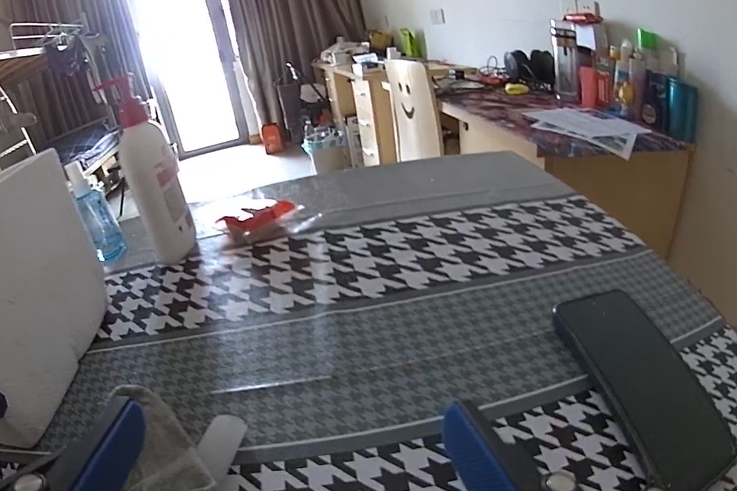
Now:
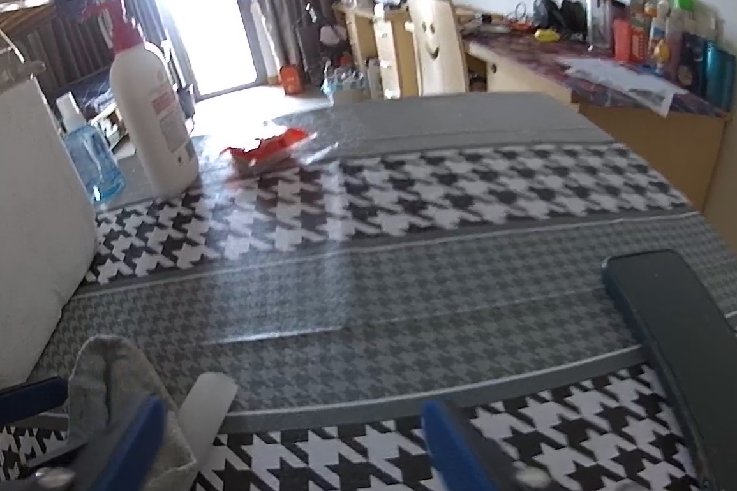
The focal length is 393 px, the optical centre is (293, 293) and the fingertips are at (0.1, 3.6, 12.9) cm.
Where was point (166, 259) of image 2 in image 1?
[173, 320]
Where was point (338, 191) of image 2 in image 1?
[323, 259]
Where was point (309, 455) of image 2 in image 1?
[309, 478]
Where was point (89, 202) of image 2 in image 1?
[101, 266]
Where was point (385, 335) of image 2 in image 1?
[366, 381]
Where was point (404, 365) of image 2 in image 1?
[383, 404]
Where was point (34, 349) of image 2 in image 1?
[56, 397]
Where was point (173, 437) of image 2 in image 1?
[195, 465]
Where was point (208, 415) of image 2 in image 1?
[223, 450]
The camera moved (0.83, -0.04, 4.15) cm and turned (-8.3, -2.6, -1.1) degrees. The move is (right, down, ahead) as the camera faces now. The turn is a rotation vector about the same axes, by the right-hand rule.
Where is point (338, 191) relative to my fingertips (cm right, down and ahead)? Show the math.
Match in image 1: (323, 259)
Lens distortion: too large to triangulate
Depth ≈ 29.1 cm
Right of the camera ≈ 3.5 cm
Down from the camera ≈ -7.8 cm
Offset = (right, down, depth) − fingertips = (3.5, -7.8, 29.1) − (0.1, 3.6, 12.9) = (3.4, -11.4, 16.2) cm
Would closing now pinch that exact spot? no
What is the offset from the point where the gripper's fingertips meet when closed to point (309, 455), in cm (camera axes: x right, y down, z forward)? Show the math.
Match in image 1: (309, 478)
Lens distortion: too large to triangulate
Depth ≈ 15.1 cm
Right of the camera ≈ 0.7 cm
Down from the camera ≈ 6.6 cm
Offset = (right, down, depth) − fingertips = (0.7, 6.6, 15.1) − (0.1, 3.6, 12.9) = (0.6, 3.0, 2.2) cm
Would closing now pinch that exact spot? no
